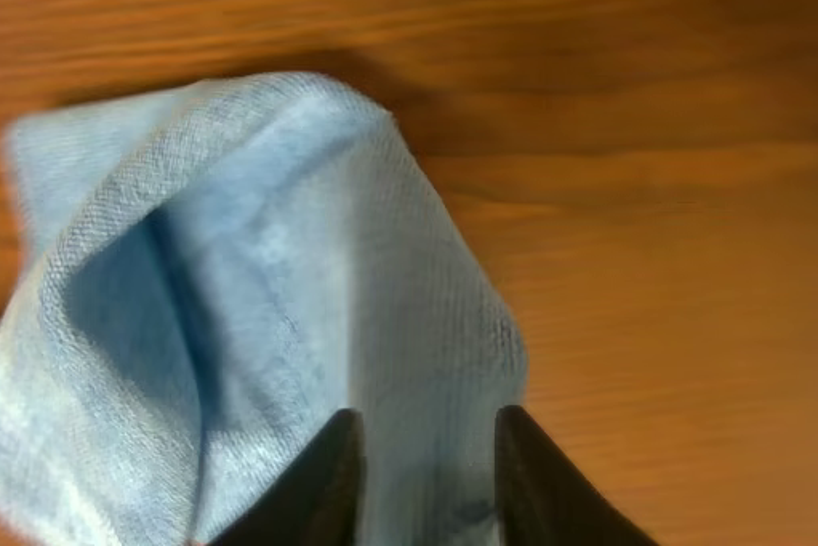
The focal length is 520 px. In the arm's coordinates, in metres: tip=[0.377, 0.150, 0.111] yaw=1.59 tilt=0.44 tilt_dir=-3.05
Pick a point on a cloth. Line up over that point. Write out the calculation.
Cloth: at (255, 292)
Spot straight below the gripper: (434, 343)
Offset right in the image: about -0.072 m
Offset up in the image: about 0.021 m
Image right, in the arm's axes = (cos(yaw), sin(yaw)) = (cos(1.59), sin(1.59)) = (-0.019, 1.000)
Image up, in the arm's axes = (-sin(yaw), cos(yaw)) = (-1.000, -0.019)
Move = offset right * image right + offset up * image up = -0.072 * (-0.019, 1.000) + 0.021 * (-1.000, -0.019) = (-0.020, -0.072) m
Goal = tip + move = (0.377, 0.150) + (-0.020, -0.072) = (0.357, 0.078) m
Length of the move = sqrt((-0.020)^2 + (-0.072)^2) = 0.075 m
Already lined up (within 0.02 m)? 0.075 >= 0.02, so no
